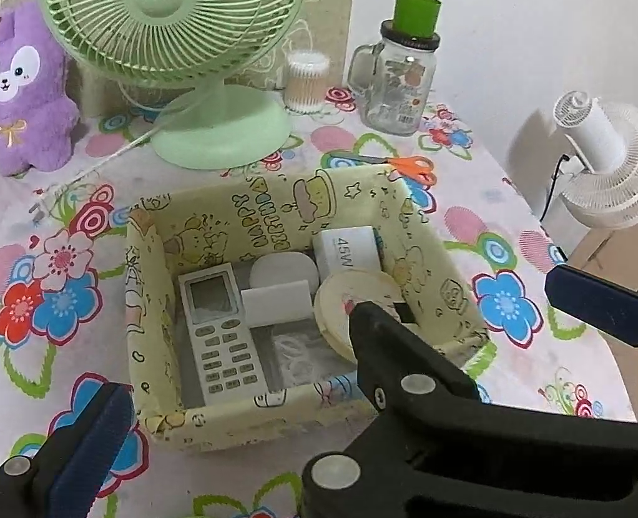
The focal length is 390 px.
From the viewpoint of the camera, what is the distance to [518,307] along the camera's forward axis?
34.1cm

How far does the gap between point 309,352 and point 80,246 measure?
25.1 centimetres

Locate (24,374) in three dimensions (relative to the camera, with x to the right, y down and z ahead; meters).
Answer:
(-0.245, 0.095, 0.241)

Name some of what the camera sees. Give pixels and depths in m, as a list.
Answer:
- white remote (223, 339): 0.258 m
- yellow cartoon-print fabric basket (258, 215): 0.277 m

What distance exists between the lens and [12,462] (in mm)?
57

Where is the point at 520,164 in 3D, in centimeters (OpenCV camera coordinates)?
(50.6, -23.8, 84.3)

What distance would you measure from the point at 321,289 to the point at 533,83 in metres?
0.71

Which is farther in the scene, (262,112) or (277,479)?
(262,112)

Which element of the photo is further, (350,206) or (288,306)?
(350,206)

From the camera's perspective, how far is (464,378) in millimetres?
72

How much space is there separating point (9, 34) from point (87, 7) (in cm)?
22.0

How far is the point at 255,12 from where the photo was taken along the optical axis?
0.25 m

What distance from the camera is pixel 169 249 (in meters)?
0.27

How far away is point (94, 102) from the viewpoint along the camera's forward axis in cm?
44.8

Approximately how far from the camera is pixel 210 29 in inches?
9.79

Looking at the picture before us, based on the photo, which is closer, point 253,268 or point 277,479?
point 277,479

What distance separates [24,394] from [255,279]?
22.2cm

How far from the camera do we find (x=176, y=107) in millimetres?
436
